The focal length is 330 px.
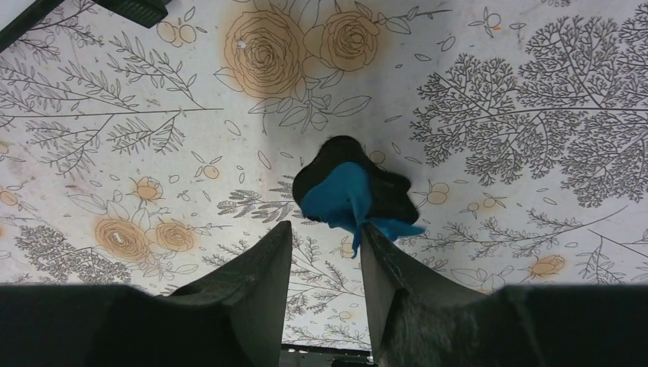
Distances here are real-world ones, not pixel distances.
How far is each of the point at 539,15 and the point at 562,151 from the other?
7.0cm

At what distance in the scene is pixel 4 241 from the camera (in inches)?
9.65

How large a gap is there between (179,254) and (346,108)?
0.160 m

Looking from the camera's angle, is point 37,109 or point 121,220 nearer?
point 37,109

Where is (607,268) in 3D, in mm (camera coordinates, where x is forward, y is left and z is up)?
(207, -178, -51)

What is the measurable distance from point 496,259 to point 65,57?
0.889 feet

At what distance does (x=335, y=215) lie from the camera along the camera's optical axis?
0.148 meters

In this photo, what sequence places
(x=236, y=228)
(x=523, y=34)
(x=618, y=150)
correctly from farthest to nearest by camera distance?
(x=236, y=228) → (x=618, y=150) → (x=523, y=34)

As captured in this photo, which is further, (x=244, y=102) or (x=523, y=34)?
(x=244, y=102)

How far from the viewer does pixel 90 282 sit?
0.862 ft

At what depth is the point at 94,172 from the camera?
0.204 m

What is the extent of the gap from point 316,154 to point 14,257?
25.8cm

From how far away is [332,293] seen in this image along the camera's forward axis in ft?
0.798

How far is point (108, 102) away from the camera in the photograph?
17.8 cm

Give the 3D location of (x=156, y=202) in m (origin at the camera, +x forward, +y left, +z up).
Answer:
(0.212, 0.110, -0.009)

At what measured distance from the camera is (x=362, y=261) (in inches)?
5.23

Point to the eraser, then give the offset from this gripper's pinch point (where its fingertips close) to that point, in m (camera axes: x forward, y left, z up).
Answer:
(351, 191), offset (-0.006, -0.012, 0.016)

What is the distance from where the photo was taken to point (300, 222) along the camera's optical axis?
210 millimetres
